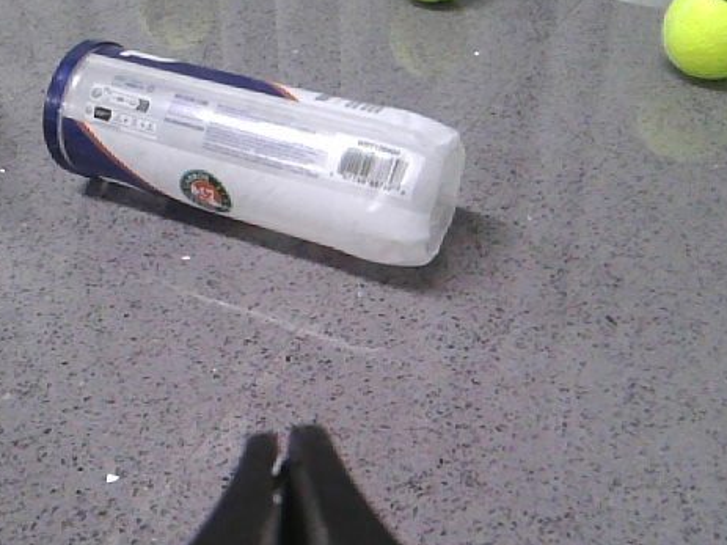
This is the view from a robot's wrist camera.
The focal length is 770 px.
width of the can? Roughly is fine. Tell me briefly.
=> About 7 centimetres, judging by the image.
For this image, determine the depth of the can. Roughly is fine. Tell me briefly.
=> About 37 centimetres from the camera.
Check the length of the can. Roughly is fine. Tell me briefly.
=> Around 22 centimetres, longest side.
